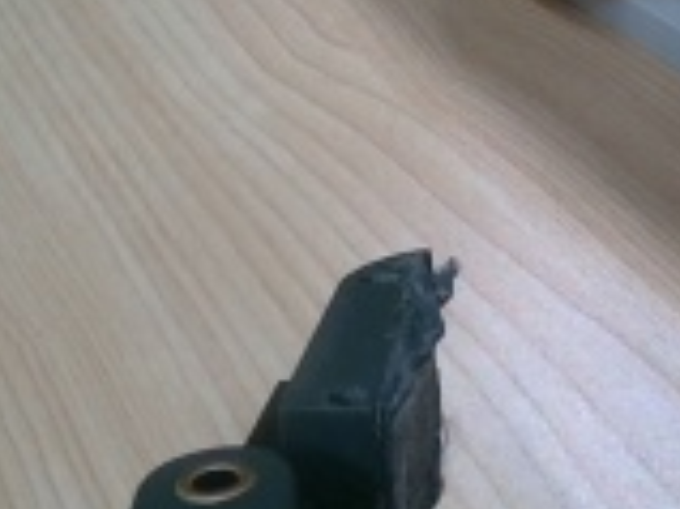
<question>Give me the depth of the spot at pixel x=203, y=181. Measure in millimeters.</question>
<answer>241 mm</answer>
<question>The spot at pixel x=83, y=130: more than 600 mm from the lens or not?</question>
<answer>no</answer>
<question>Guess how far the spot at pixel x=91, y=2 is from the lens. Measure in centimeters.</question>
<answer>30.3 cm</answer>
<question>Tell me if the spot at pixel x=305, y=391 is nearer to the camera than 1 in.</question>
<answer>no</answer>
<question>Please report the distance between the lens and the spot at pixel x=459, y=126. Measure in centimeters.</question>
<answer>22.9 cm</answer>
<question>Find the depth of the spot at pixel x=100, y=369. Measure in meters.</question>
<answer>0.214 m</answer>
